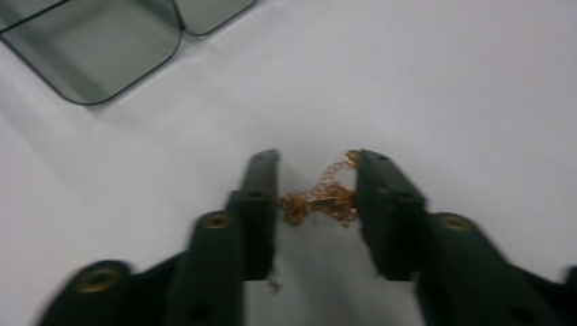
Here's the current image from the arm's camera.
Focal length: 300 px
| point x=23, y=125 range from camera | 129 mm |
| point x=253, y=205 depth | 73 mm |
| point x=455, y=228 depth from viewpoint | 65 mm |
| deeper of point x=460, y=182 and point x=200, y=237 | point x=460, y=182 |
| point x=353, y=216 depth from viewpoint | 110 mm |
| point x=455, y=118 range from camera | 133 mm |
